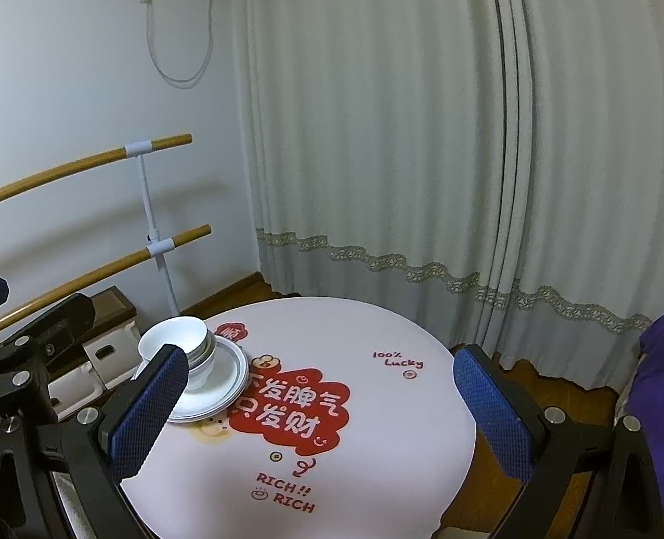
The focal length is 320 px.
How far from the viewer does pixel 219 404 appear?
0.41m

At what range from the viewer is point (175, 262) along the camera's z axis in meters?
1.72

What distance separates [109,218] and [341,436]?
4.993ft

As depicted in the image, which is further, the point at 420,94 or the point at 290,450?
the point at 420,94

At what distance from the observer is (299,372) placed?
20.28 inches

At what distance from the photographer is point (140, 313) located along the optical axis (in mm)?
1573

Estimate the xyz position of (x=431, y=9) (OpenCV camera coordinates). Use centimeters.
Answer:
(38.0, -94.6, 84.9)

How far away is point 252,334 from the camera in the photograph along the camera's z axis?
61.2 cm

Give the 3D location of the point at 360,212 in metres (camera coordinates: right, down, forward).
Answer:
(0.130, -0.263, 1.469)

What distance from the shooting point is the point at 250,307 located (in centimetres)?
69.5

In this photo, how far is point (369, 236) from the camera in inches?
58.87

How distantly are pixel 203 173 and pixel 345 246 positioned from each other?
3.093 feet

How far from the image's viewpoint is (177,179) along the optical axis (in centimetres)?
159.8

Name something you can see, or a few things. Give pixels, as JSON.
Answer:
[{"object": "bowls", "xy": [177, 340]}]

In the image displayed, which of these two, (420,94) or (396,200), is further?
(396,200)

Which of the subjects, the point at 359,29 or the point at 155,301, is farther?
the point at 155,301

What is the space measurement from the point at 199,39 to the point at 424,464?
6.887ft

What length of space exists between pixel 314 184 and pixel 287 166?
0.19 m
